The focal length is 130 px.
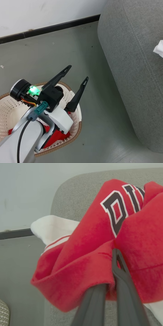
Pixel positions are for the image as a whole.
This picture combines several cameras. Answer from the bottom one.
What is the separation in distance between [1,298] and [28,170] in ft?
1.429

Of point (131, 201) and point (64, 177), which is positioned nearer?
point (131, 201)

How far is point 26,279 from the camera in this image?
0.529 metres

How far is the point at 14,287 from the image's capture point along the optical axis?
0.516m

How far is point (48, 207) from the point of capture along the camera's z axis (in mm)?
526

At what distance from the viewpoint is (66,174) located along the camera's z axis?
41.8cm

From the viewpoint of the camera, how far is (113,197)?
0.102 metres

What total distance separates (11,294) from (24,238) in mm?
249

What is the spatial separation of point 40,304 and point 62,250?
0.442m

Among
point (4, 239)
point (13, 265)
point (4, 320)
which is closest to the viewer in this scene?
point (4, 320)

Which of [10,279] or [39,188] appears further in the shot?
[10,279]

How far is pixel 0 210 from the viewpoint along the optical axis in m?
0.528

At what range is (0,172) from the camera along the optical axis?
16.32 inches

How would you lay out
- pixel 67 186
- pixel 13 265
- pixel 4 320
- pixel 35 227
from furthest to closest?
pixel 13 265, pixel 4 320, pixel 67 186, pixel 35 227

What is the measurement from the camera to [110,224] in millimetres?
100

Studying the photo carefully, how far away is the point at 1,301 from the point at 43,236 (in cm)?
41.0

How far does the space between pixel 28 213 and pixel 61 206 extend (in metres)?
0.346

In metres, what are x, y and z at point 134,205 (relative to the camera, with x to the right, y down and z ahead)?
(0.047, -0.034, 0.109)

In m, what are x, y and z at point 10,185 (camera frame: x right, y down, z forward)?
(-0.220, -0.186, 0.448)

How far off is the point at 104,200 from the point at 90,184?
0.168m

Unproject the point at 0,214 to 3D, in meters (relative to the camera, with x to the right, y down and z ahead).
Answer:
(-0.301, -0.112, 0.546)

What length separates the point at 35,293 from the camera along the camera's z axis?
49.5 cm

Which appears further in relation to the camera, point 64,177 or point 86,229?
point 64,177
